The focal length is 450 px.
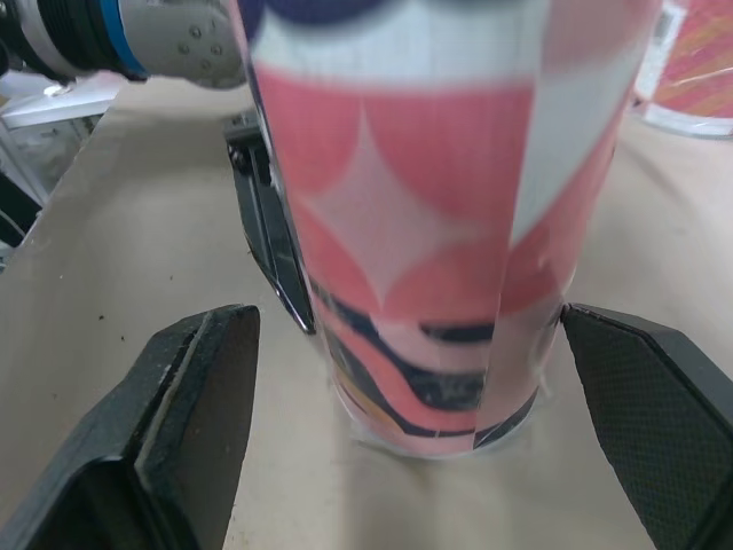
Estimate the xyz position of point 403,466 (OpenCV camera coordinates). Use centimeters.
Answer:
(0.9, 4.8, 11.2)

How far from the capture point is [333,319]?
3.42 inches

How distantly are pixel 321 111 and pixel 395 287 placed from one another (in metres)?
0.03

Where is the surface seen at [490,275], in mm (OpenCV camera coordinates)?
(19, 0, 70)

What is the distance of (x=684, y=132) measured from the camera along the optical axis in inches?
8.57

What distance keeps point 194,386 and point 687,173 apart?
225mm

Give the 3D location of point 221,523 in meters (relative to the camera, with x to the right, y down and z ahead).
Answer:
(-0.023, 0.039, 0.069)

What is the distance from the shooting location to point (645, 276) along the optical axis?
154 millimetres

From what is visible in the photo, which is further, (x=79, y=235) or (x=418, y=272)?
(x=79, y=235)

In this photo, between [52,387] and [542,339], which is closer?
[542,339]

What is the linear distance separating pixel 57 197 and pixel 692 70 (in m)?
0.31

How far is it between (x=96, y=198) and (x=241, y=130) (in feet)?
0.34

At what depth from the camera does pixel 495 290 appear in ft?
0.24

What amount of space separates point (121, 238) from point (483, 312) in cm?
17.3

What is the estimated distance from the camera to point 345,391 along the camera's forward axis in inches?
4.42

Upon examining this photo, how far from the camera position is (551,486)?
4.16 inches

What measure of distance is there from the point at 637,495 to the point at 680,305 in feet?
0.31

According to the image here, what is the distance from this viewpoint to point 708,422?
2.37 inches

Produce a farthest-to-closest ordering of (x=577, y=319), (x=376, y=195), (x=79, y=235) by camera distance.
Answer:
(x=79, y=235), (x=577, y=319), (x=376, y=195)

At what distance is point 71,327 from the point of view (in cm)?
15.6

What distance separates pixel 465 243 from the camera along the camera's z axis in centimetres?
6.4

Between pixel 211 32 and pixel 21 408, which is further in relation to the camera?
pixel 211 32

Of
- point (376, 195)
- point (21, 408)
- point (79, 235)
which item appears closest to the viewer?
point (376, 195)
